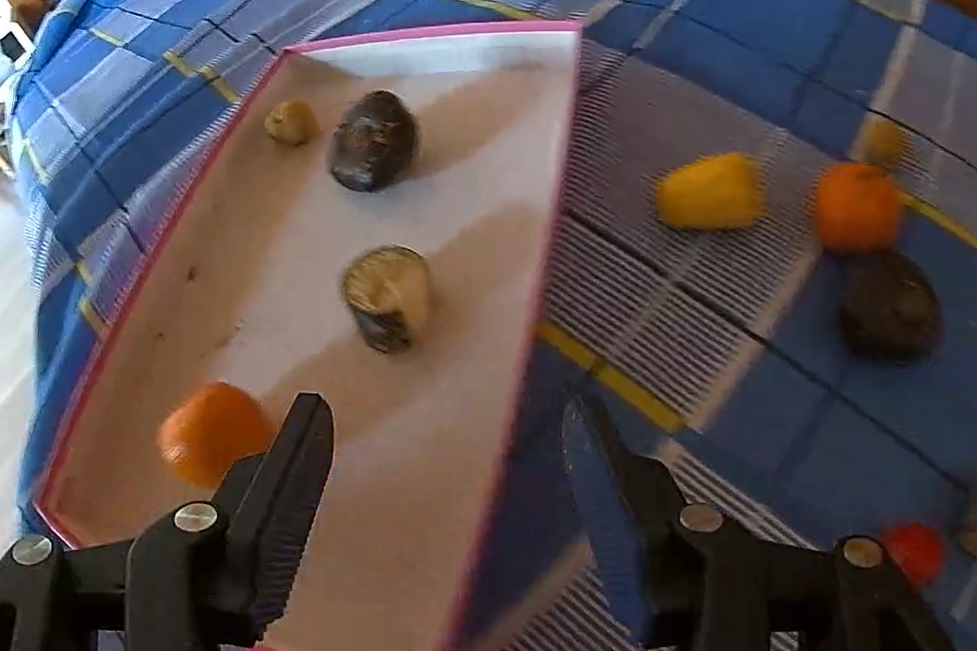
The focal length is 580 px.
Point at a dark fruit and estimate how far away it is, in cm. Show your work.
Pixel: (373, 145)
Edge pixels: (336, 180), (407, 109)
Size in the image = √((407 - 336)² + (180 - 109)²) = 100 px
True size ≈ 4.7 cm
Depth = focal length × true size / size in the image = 580 × 4.7 / 100 = 27.3 cm
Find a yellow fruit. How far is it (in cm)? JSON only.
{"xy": [717, 192], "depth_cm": 20.3}
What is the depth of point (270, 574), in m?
0.07
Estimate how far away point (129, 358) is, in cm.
24.2
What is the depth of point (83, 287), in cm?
30.8
